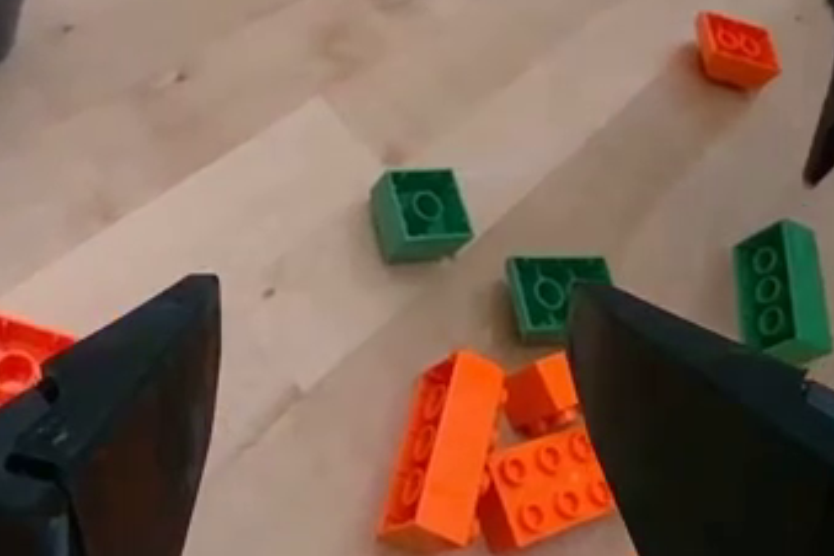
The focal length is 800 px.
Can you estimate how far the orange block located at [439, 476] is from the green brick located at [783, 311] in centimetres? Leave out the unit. 20.0
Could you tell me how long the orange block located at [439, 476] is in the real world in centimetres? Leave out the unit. 6.9
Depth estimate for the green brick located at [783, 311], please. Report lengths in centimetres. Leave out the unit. 35.9
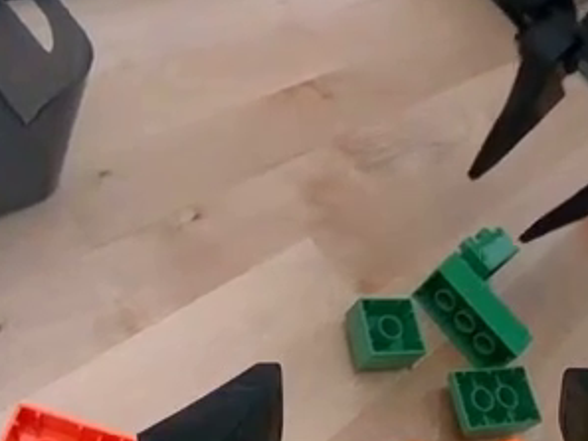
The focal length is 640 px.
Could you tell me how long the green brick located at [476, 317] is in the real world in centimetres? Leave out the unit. 6.3
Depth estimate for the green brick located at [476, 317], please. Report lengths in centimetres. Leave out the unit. 35.1
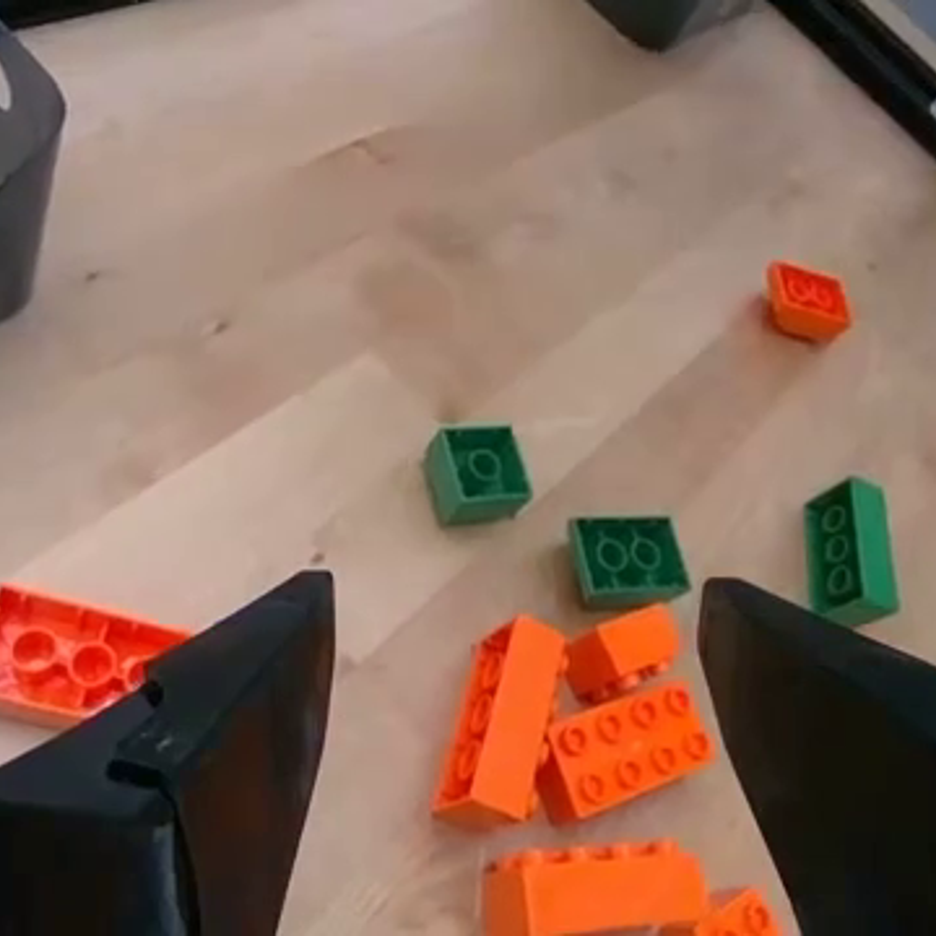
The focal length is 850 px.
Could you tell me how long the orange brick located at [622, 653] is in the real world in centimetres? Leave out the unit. 4.3
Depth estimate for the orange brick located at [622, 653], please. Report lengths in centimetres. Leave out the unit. 29.8
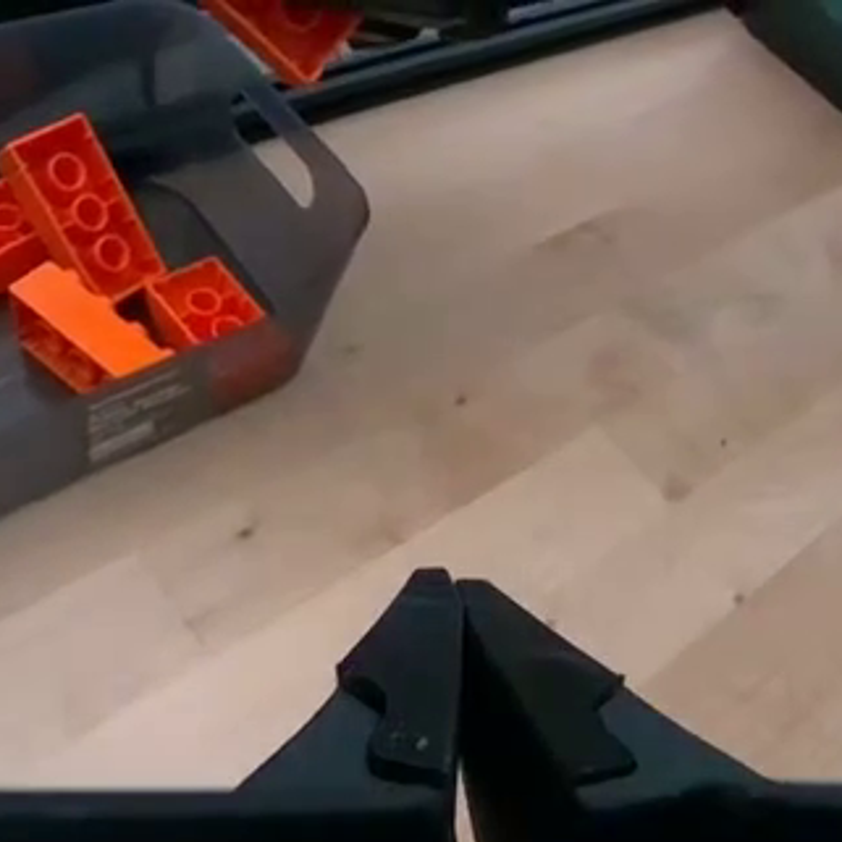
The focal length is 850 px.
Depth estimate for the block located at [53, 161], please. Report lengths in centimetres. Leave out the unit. 30.8
